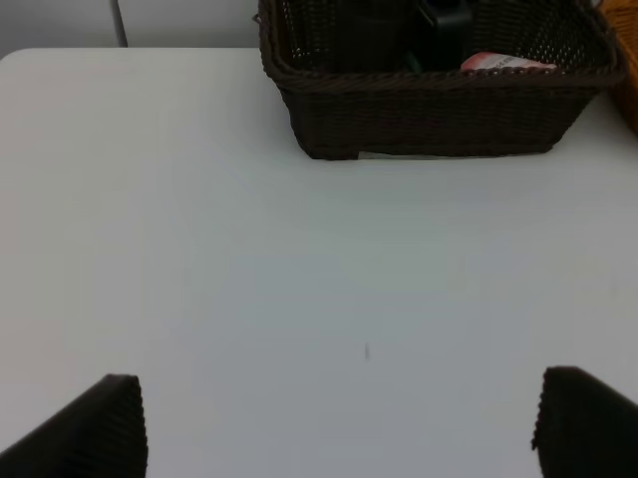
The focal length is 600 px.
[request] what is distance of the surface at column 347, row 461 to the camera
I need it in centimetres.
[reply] 37.2 cm, roughly.
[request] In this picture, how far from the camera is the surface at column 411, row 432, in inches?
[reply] It's 15.2 in away.
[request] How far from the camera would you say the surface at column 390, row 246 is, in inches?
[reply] Roughly 19.0 in from the viewpoint.
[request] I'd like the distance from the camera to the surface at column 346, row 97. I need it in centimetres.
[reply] About 47.0 cm.
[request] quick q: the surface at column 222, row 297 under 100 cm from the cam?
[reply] Yes
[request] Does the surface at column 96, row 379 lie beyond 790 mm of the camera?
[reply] No
